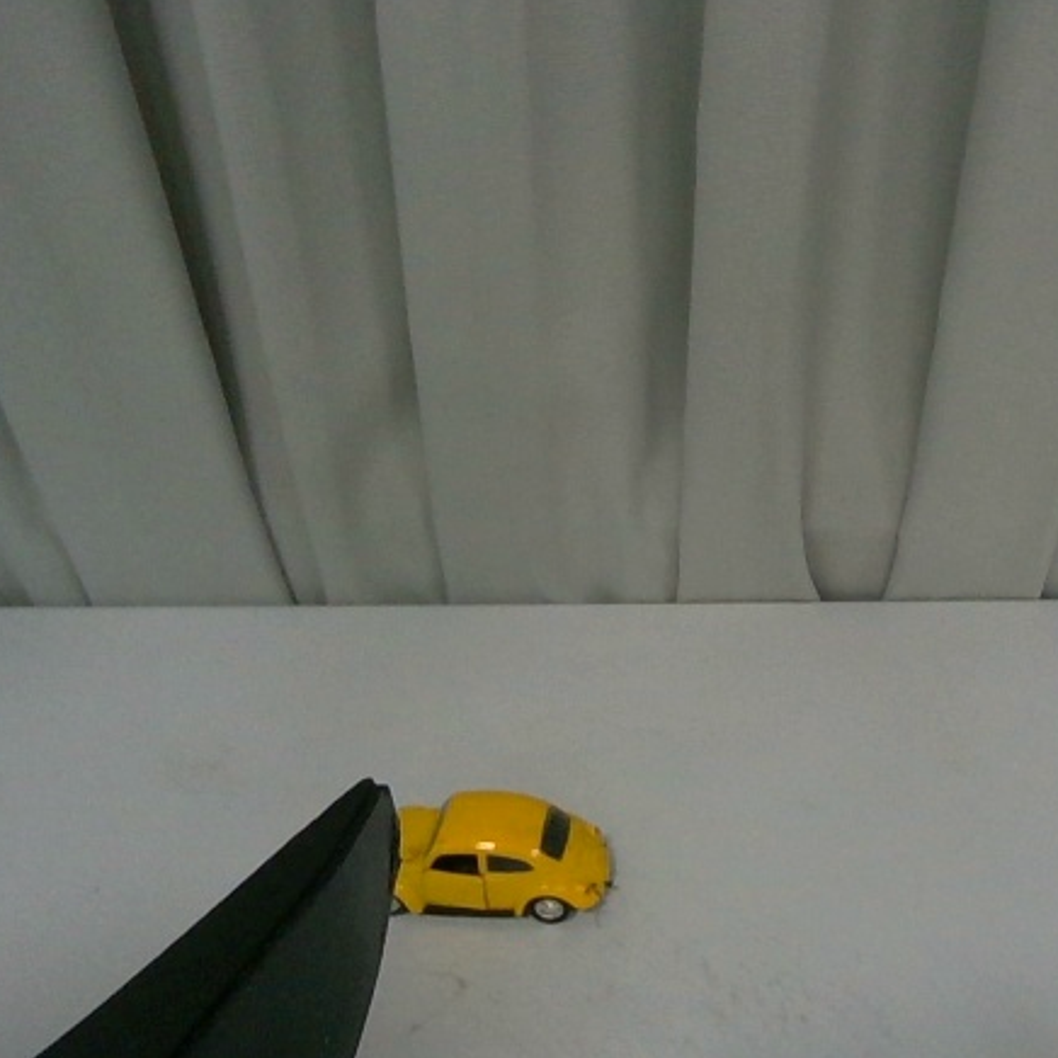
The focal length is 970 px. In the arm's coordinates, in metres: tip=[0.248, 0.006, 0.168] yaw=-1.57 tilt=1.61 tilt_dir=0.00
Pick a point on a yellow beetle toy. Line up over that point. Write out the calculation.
Yellow beetle toy: at (503, 855)
Spot straight below the gripper: below the picture
Error right in the picture: about -0.076 m
Error up in the picture: about 0.207 m
Picture right, in the arm's axes = (cos(yaw), sin(yaw)) = (cos(-1.57), sin(-1.57)) = (0.001, -1.000)
Picture up, in the arm's axes = (-sin(yaw), cos(yaw)) = (1.000, 0.001)
Move = error right * picture right + error up * picture up = -0.076 * (0.001, -1.000) + 0.207 * (1.000, 0.001) = (0.207, 0.076) m
Goal = tip + move = (0.248, 0.006) + (0.207, 0.076) = (0.455, 0.082) m
Distance to move = sqrt(0.207^2 + 0.076^2) = 0.221 m
Lined up before moving (within 0.02 m)? 0.221 >= 0.02, so no
